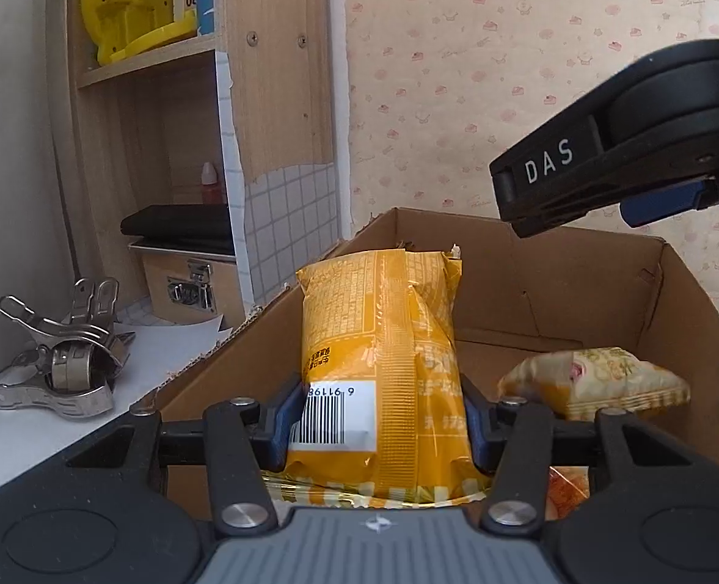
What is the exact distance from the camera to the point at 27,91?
0.884 feet

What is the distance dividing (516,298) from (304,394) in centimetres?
27.2

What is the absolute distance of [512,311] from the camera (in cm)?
35.9

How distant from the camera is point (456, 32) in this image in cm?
30.8

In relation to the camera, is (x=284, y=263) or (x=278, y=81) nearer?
(x=278, y=81)

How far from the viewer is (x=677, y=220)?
0.291m

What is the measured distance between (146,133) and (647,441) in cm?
49.8

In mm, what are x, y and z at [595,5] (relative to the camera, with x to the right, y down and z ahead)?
(174, -211, 253)

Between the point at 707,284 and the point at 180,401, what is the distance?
38.5 cm

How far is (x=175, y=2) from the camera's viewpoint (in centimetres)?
36.7

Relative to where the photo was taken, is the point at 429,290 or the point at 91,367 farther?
the point at 91,367

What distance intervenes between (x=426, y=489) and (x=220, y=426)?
5.3cm

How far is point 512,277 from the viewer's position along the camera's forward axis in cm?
34.5

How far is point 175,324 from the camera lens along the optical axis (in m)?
0.436

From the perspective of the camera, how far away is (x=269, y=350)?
0.204m

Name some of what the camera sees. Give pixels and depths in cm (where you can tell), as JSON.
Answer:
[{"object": "glossy yellow snack packet", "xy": [383, 347], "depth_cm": 12.6}, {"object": "smaller pale crimped-edge packet", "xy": [597, 380]}, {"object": "corrugated cardboard box", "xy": [688, 310], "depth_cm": 22.8}]

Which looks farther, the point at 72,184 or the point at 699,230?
the point at 72,184

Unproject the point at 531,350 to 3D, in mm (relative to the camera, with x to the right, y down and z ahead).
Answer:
(147, 52, 369)
